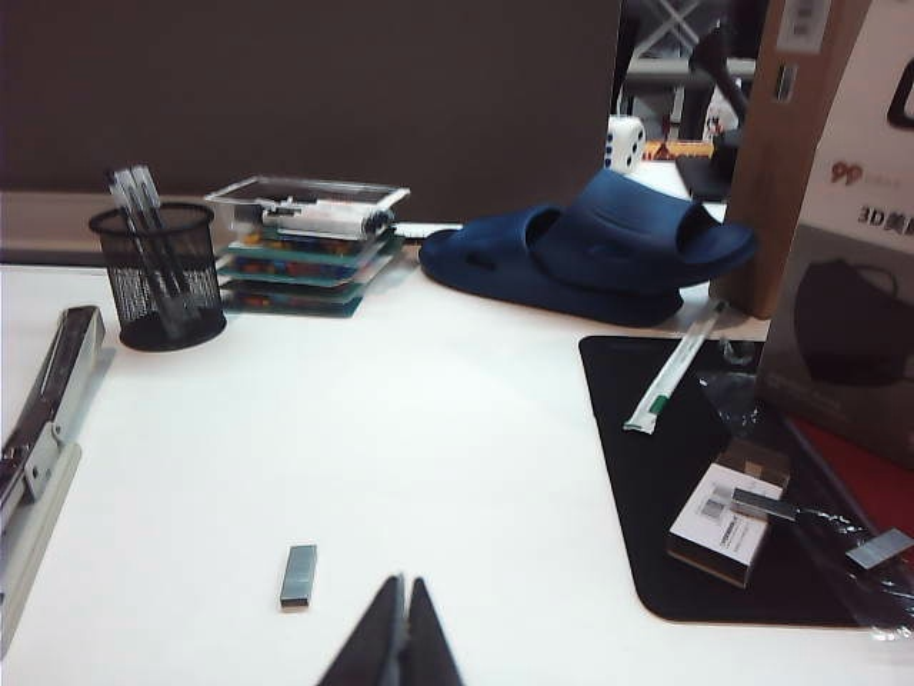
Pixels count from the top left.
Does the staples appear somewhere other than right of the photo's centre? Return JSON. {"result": "yes"}
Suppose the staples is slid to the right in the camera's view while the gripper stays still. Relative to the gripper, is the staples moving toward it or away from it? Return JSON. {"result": "toward it"}
